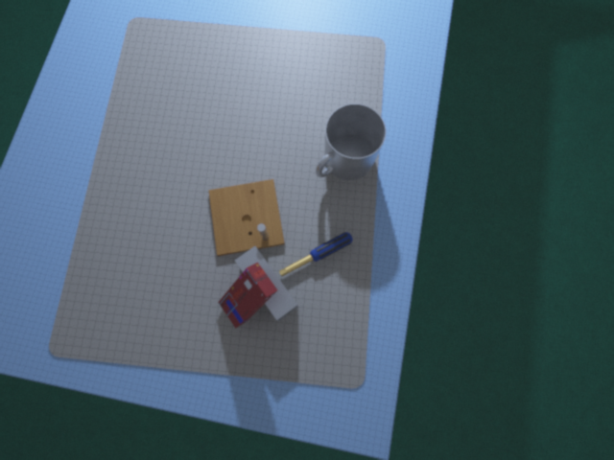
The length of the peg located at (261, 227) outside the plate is 6 centimetres.
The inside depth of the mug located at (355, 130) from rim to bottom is 8 centimetres.
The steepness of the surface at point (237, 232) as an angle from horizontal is 0 deg.
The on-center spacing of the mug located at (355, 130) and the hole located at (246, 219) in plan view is 19 centimetres.
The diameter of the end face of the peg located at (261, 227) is 1 centimetre.
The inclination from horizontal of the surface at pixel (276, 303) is 0 deg.
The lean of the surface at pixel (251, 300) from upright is 39 deg.
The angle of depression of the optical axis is 76 deg.
